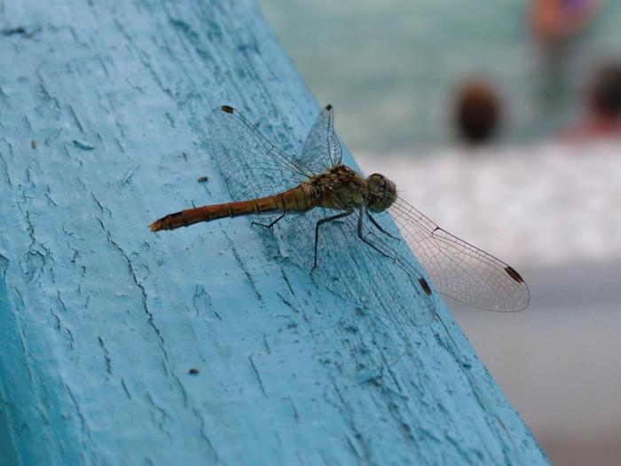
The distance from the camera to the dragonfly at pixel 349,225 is 164 millimeters.
